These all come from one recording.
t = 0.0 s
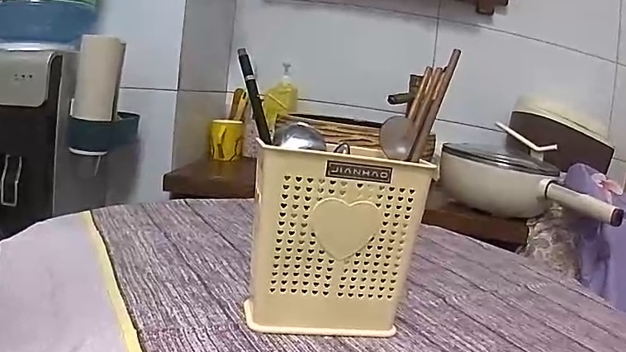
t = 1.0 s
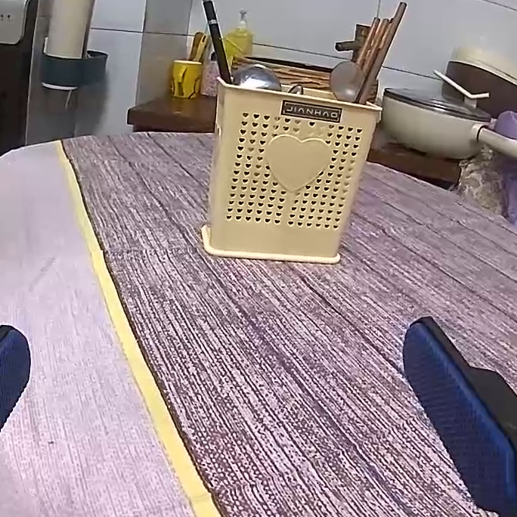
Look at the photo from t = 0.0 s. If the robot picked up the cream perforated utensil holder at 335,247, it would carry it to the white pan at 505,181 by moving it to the right in the frame.
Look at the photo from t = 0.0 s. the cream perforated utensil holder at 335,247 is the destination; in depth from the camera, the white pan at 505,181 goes closer
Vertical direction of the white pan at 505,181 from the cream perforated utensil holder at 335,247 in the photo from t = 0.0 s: up
